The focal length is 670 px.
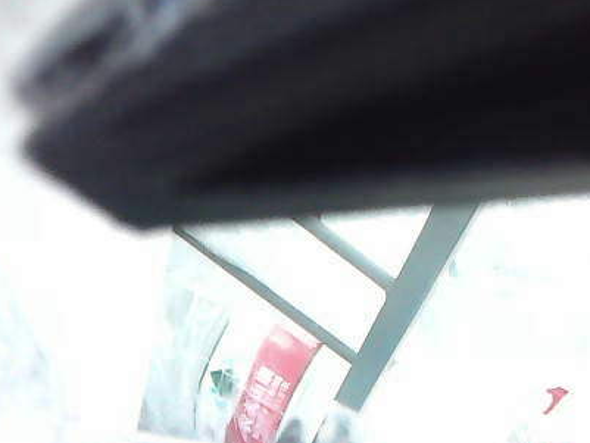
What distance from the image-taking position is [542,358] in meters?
0.411

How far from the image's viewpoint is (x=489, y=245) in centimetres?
38.6

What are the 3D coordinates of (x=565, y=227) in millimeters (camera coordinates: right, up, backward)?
(158, -4, -378)

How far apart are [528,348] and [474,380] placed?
4.4 cm

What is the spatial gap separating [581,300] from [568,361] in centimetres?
4.5

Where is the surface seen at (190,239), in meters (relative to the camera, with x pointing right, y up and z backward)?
(-0.081, -0.013, -0.541)

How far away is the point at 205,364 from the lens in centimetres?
67.7

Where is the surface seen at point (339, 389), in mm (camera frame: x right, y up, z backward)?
(29, -108, -442)

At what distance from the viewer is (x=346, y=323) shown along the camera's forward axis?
0.458 meters

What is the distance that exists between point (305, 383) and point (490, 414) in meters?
0.169

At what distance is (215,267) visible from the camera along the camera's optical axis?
0.539m

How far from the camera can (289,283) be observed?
0.486m

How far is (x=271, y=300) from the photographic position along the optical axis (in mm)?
507

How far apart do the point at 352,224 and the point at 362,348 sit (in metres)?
0.076

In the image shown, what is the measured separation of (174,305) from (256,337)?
0.339 ft

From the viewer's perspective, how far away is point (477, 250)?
1.274 feet

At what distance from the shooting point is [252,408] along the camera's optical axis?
64.4cm

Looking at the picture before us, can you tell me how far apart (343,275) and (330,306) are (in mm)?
30
